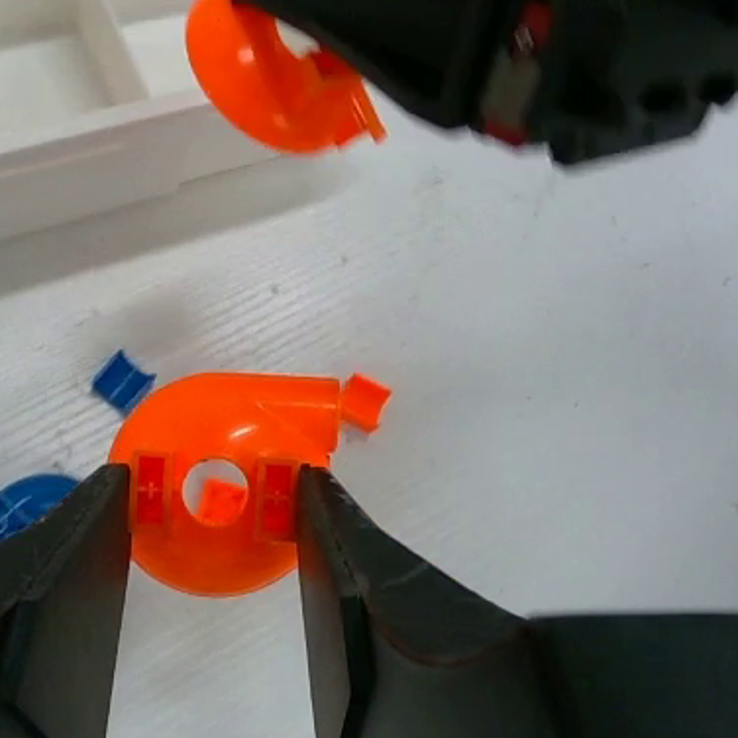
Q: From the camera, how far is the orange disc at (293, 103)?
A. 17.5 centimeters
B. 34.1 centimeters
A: A
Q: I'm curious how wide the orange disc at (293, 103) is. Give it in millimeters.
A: 21 millimeters
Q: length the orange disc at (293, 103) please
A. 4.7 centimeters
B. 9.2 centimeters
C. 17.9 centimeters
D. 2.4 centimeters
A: A
